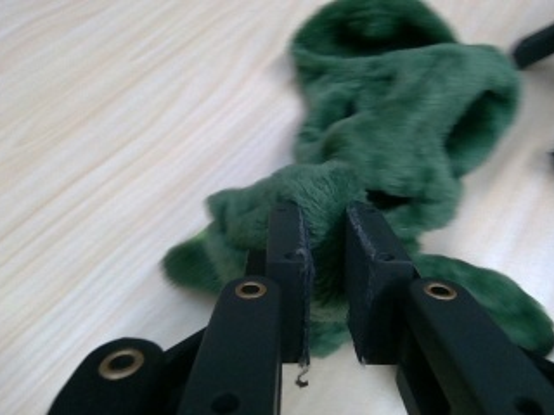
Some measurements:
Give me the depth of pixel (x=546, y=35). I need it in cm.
About 26.0 cm.
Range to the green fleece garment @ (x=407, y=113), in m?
Looks like 0.176 m.
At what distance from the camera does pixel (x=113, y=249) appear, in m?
The camera is 0.215 m from pixel (x=113, y=249).
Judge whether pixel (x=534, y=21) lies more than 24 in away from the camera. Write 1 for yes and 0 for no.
0
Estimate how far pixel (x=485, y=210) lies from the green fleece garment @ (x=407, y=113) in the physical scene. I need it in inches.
roughly 3.9 in
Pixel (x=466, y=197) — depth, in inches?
The depth is 9.2 in.
